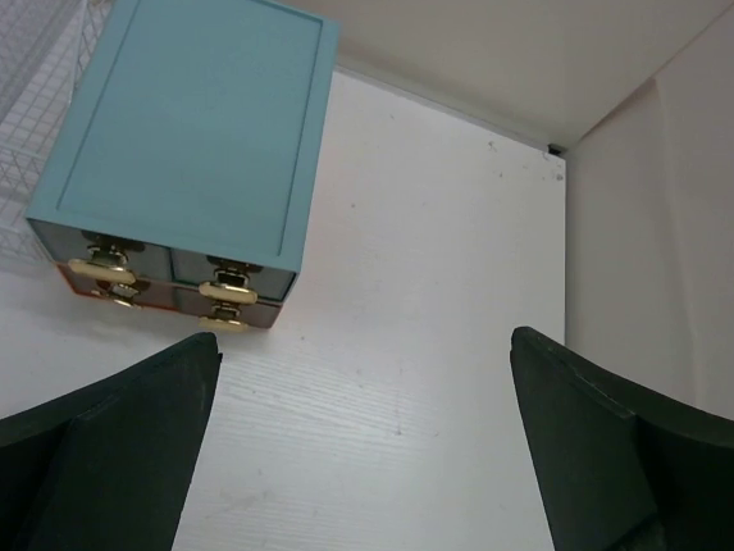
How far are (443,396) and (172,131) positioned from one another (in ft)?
1.086

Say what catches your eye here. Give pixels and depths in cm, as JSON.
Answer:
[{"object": "teal drawer box", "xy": [200, 105], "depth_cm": 35.7}]

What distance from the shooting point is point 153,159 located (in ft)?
1.091

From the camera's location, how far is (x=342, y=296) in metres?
0.496

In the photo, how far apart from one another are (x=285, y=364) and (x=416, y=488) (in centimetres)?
16.2

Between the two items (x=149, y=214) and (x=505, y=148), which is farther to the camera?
(x=505, y=148)

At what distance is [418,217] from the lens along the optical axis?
55.7 centimetres

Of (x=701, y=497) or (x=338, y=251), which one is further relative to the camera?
(x=338, y=251)

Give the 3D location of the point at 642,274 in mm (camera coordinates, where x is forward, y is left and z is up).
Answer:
(492, -274, 1)

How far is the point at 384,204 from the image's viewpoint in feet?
1.807

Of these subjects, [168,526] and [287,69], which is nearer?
[168,526]

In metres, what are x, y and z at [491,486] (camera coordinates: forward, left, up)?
(0.470, -0.117, -0.198)

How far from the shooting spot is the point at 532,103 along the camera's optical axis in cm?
62.3

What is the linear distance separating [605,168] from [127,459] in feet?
2.038

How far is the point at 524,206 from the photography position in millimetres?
612

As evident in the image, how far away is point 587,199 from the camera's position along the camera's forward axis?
61.4 cm

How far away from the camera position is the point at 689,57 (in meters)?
0.508

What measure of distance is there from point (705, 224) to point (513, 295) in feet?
0.642
